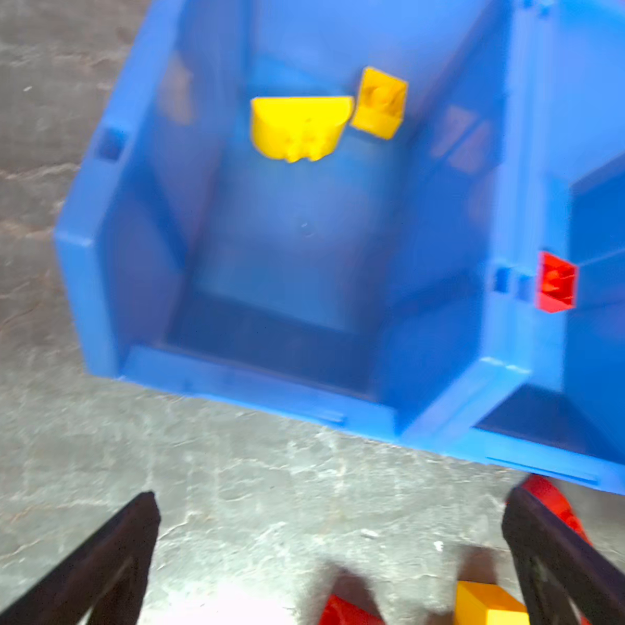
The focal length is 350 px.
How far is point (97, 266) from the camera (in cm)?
10.7
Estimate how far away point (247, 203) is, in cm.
22.9
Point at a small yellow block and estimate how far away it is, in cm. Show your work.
Position in the image: (378, 118)
Edges: (358, 98), (404, 109)
Apparent span = sqrt((404 - 358)**2 + (109 - 98)**2) = 47 px
Real span ~ 3.3 cm
Distance from the camera = focal length * real span / apparent span = 350 * 3.3 / 47 = 24.6 cm
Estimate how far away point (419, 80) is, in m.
0.242
